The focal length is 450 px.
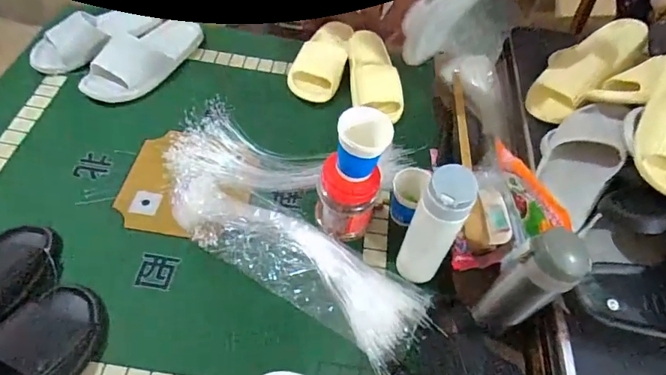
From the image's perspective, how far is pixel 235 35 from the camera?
1.060 meters

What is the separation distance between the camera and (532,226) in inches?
24.43

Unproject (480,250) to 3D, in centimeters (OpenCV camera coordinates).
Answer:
(23.2, 10.0, 70.3)

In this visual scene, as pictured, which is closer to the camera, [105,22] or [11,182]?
[11,182]

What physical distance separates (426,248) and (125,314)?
17.69 inches

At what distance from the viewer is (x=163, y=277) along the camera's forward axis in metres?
0.692

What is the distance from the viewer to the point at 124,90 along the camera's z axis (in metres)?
0.873

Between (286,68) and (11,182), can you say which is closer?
(11,182)

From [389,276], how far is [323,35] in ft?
2.030

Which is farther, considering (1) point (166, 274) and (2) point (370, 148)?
(1) point (166, 274)

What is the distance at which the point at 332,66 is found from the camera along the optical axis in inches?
36.83

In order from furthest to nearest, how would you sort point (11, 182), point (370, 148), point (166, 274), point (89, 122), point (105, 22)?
point (105, 22)
point (89, 122)
point (11, 182)
point (166, 274)
point (370, 148)

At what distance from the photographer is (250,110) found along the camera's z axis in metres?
0.924

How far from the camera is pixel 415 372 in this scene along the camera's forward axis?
60.4cm

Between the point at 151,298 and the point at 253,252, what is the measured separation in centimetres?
16.7

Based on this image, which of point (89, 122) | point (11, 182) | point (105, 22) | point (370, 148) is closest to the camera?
point (370, 148)

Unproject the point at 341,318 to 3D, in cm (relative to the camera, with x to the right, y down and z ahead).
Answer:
(1.3, 19.2, 65.3)

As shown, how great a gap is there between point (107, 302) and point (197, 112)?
1.317ft

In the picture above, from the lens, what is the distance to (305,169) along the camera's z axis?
2.752 feet

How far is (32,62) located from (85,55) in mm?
107

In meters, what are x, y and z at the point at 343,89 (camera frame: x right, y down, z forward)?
(0.024, -0.212, 0.964)

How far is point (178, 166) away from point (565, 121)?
65.6cm

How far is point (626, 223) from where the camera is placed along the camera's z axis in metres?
0.621
